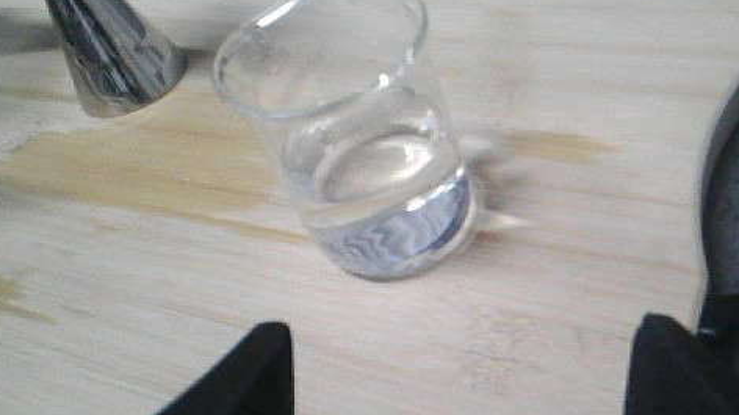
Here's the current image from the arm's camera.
Determine how far the end effector tips are from the jigger. Report lengths in centimetres. A rough figure will do. Return JSON.
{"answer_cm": 20}

